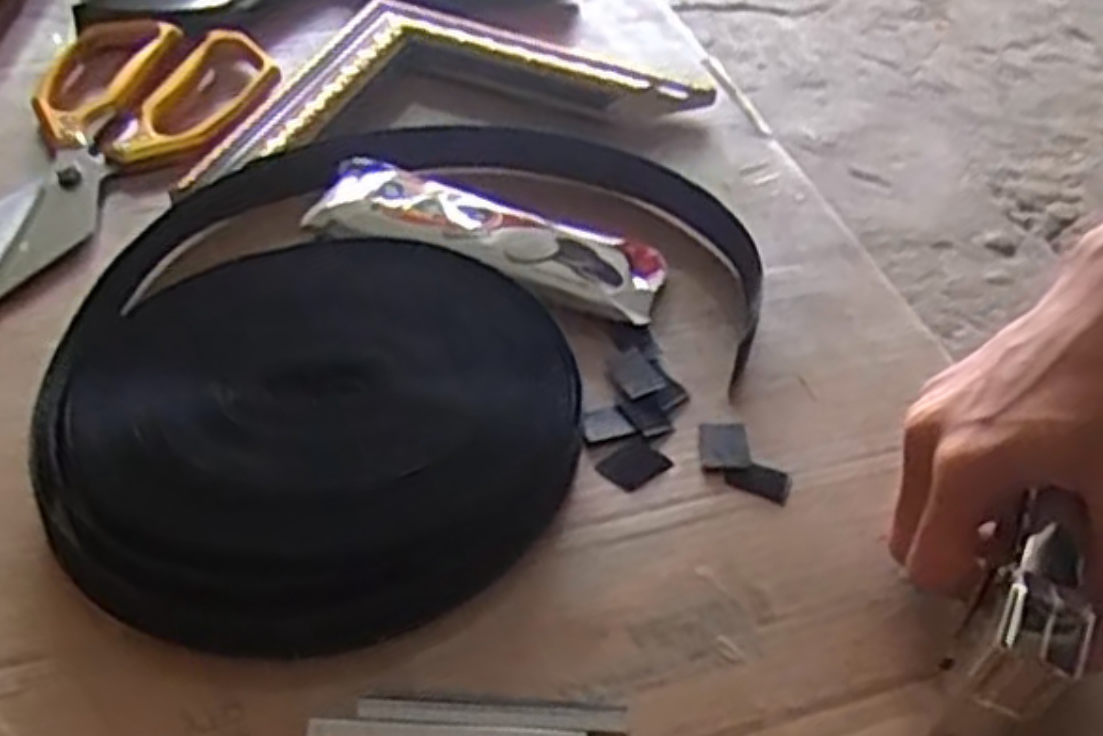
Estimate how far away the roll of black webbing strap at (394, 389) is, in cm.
47.2
